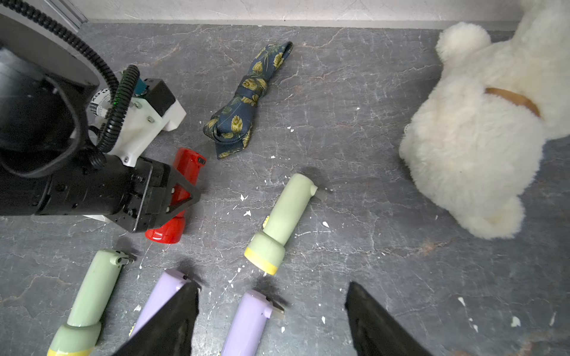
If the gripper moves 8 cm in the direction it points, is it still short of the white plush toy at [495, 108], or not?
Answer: yes
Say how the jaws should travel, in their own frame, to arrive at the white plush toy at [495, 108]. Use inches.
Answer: right: 7.6, then up: 2.4, then forward: 4.8
